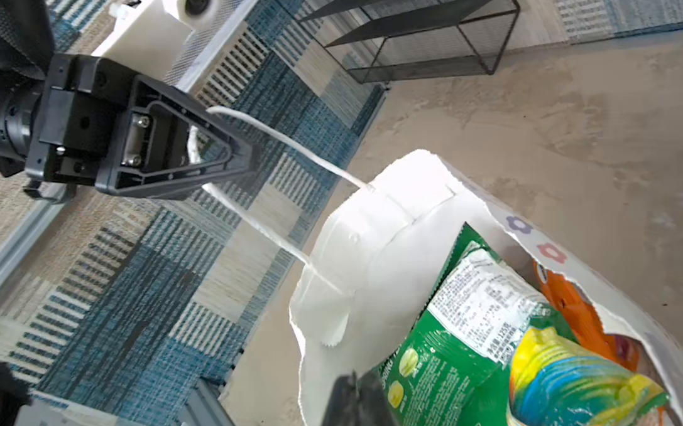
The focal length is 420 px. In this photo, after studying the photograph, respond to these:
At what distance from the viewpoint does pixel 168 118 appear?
254 millimetres

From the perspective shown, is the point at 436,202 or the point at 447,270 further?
the point at 436,202

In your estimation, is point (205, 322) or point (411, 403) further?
point (205, 322)

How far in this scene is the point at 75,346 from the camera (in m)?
0.74

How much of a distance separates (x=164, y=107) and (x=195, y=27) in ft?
0.18

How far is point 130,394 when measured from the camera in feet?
2.65

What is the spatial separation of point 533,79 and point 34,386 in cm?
91.4

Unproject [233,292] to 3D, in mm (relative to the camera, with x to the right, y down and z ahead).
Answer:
(-216, 146, 887)

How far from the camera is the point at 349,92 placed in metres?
0.97

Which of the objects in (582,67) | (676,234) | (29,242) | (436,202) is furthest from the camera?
(29,242)

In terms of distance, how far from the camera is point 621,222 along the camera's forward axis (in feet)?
1.52

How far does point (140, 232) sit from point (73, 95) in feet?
1.94

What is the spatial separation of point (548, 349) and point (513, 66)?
59.6 cm

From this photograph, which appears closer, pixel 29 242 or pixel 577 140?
pixel 577 140

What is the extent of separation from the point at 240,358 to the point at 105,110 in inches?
25.91

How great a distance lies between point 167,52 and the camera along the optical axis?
265mm

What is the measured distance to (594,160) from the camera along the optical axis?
516 millimetres

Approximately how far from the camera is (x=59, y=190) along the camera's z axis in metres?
0.24

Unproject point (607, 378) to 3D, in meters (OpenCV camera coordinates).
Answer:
(0.122, 0.070, 0.199)

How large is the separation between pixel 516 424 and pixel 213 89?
2.401ft

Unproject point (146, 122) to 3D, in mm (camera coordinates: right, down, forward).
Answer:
(-113, -50, 245)

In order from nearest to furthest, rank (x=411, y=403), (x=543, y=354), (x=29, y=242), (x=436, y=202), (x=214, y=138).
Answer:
(x=543, y=354), (x=214, y=138), (x=411, y=403), (x=436, y=202), (x=29, y=242)

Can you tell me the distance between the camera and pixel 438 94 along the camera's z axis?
802 mm
